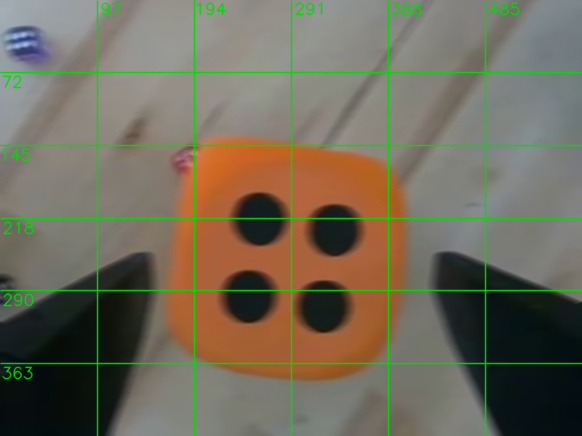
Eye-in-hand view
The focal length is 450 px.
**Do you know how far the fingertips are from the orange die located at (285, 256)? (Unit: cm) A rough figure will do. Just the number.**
4

